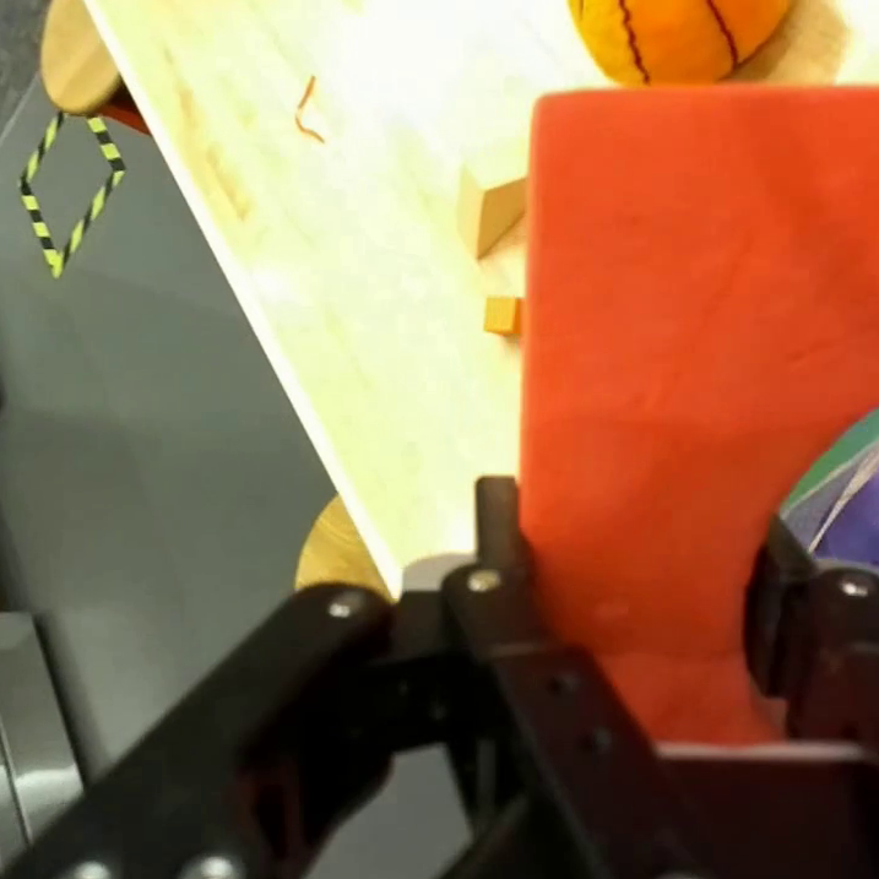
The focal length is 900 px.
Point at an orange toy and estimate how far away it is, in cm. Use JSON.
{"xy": [660, 41], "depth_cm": 52.0}
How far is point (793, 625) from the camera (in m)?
0.13
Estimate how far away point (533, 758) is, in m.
0.09
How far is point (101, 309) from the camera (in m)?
2.31
